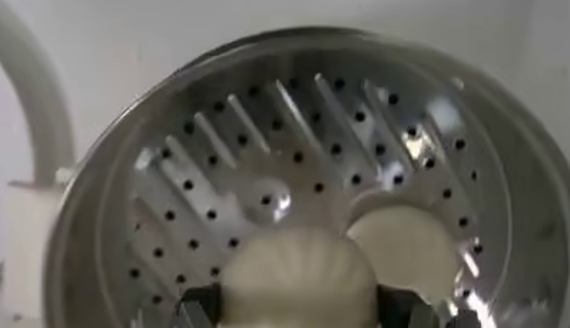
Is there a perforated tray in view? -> yes
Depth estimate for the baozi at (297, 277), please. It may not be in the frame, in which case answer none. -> The baozi at (297, 277) sits about 22.3 centimeters away.
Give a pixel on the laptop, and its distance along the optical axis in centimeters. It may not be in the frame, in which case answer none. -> none
